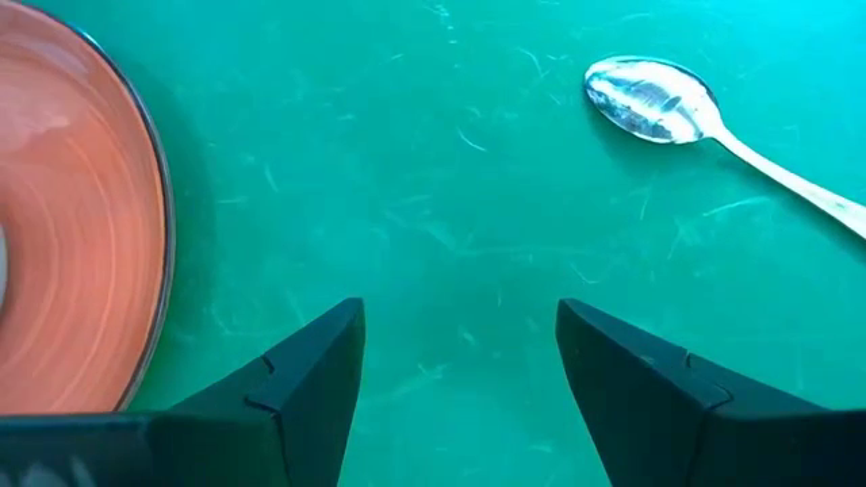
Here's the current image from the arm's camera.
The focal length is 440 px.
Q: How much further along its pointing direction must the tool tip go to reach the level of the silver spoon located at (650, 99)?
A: 12.3 centimeters
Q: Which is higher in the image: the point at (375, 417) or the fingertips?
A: the fingertips
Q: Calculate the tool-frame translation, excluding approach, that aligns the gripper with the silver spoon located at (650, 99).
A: 9.3 centimeters to the right; 4.7 centimeters up
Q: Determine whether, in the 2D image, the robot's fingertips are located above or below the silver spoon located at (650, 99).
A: below
